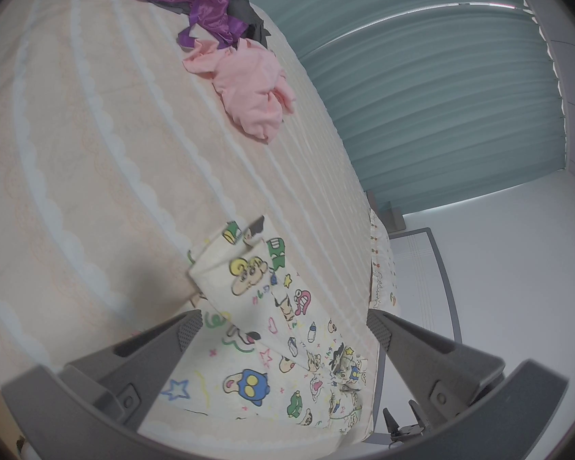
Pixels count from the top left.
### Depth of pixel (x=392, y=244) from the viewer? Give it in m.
It's about 1.346m away.

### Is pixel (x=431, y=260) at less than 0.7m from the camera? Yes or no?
No.

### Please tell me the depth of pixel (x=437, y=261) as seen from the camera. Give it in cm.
Looks like 103.7cm.

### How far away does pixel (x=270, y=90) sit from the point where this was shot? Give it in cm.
23.3cm.

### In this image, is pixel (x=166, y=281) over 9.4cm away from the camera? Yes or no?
Yes.

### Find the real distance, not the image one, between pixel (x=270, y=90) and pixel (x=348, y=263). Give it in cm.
The distance is about 50.8cm.

